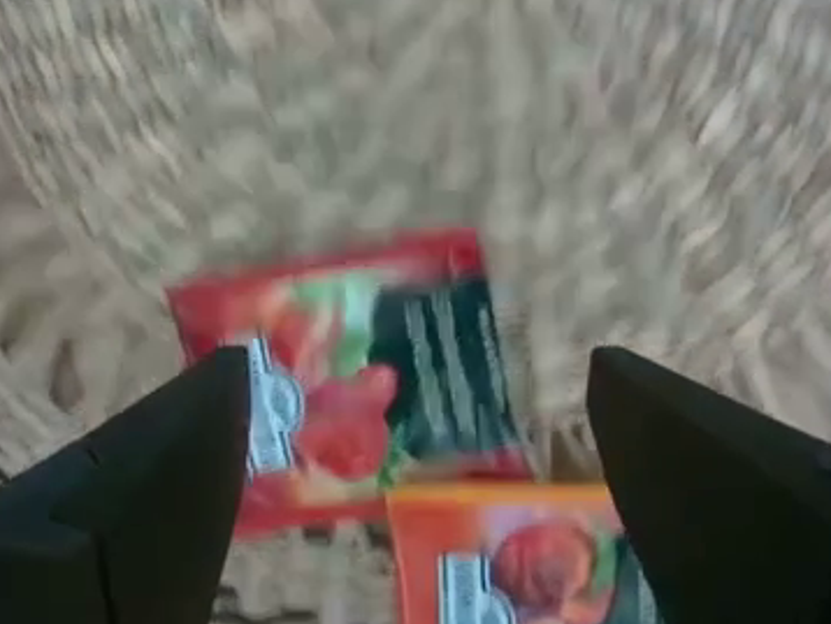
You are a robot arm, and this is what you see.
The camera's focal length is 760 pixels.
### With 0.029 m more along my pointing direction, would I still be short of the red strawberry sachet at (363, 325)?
Yes.

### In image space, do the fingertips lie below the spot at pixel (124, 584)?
No.

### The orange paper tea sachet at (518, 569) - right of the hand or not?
Yes.

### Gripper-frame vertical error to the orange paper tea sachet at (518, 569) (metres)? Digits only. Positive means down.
0.080

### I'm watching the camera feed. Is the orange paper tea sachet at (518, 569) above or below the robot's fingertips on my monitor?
Below.

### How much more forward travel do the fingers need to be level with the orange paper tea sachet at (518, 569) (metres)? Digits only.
0.044

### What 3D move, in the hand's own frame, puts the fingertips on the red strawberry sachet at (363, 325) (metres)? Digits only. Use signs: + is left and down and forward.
(0.007, 0.028, 0.068)

